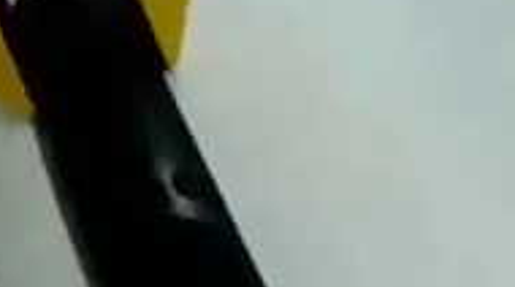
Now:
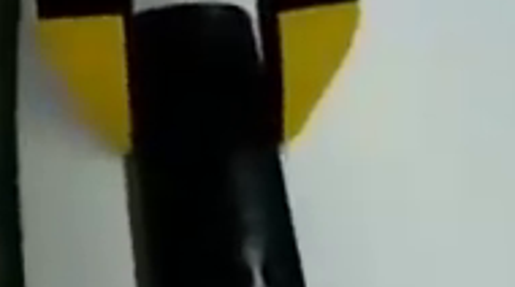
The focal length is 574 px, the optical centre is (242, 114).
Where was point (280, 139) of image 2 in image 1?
[164, 68]
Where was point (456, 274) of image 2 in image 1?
[370, 142]
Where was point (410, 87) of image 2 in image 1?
out of view
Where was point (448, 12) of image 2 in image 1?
out of view
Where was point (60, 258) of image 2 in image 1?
out of view
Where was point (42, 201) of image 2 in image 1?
out of view
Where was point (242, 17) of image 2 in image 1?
out of view
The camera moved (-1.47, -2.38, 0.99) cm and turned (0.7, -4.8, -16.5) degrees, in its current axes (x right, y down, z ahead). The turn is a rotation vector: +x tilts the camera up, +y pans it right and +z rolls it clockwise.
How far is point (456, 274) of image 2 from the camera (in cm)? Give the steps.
Same point in image 1: (370, 142)
Lens distortion: too large to triangulate
Depth ≈ 15.4 cm
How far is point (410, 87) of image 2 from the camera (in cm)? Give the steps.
Same point in image 1: out of view, so can't triangulate
Depth ≈ 18.2 cm
